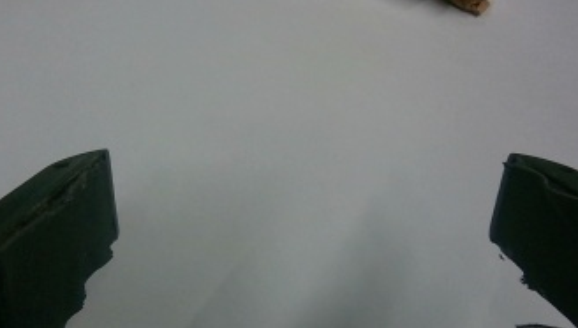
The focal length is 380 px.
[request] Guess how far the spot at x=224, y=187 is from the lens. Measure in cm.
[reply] 15.5
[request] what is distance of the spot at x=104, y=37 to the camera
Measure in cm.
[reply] 19.9
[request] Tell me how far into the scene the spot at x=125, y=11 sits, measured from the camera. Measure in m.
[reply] 0.215
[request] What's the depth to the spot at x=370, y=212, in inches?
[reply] 6.2
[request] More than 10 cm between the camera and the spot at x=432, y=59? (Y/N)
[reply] Y
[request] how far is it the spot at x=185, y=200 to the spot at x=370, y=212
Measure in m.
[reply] 0.074
